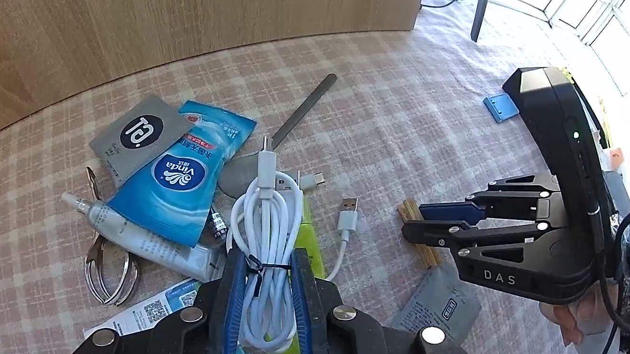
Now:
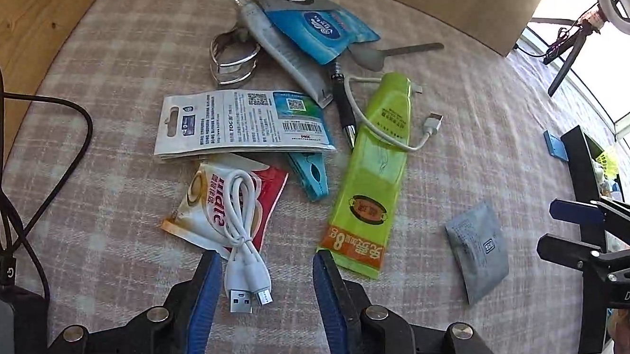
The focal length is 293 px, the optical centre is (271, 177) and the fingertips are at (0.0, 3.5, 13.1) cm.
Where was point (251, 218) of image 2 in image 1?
out of view
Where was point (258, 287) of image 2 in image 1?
out of view
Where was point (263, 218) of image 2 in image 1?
out of view
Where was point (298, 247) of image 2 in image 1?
out of view
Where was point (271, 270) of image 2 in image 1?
out of view
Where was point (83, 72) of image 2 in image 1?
[11, 320]
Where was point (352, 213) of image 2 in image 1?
out of view
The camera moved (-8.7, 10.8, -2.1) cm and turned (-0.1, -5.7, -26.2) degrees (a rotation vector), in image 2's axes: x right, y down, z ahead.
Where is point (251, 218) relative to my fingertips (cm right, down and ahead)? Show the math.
Match in image 1: out of view, so can't triangulate
Depth ≈ 17.9 cm
Right of the camera = (x - centre x) * depth / focal length = (251 - 271) * 17.9 / 293 = -1.2 cm
Down from the camera = (y - centre y) * depth / focal length = (218 - 177) * 17.9 / 293 = 2.5 cm
Offset = (right, down, depth) - fingertips = (-1.2, 2.5, 17.9) - (0.0, 3.5, 13.1) = (-1.2, -1.0, 4.8) cm
Between the fingers? no
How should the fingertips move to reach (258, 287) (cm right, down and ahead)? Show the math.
Match in image 1: out of view, so can't triangulate
Depth ≈ 16.1 cm
Right of the camera ≈ -0.7 cm
Down from the camera ≈ 6.4 cm
Offset = (right, down, depth) - fingertips = (-0.7, 6.4, 16.1) - (0.0, 3.5, 13.1) = (-0.7, 2.9, 3.0) cm
Between the fingers? no
